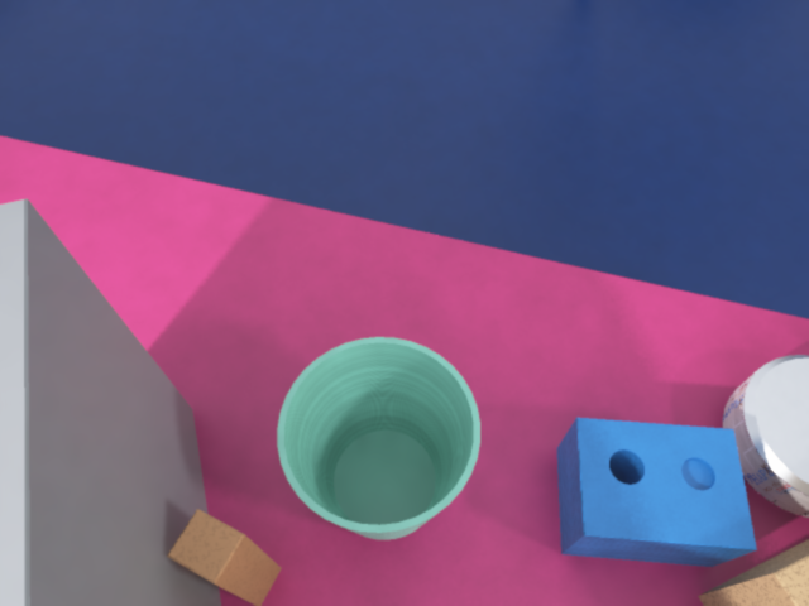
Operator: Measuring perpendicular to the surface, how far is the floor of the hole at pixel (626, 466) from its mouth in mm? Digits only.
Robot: 33
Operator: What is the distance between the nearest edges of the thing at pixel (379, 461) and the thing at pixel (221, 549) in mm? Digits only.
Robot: 25
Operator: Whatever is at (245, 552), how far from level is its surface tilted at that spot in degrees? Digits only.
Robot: 90
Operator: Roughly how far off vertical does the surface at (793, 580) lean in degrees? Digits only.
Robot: 90
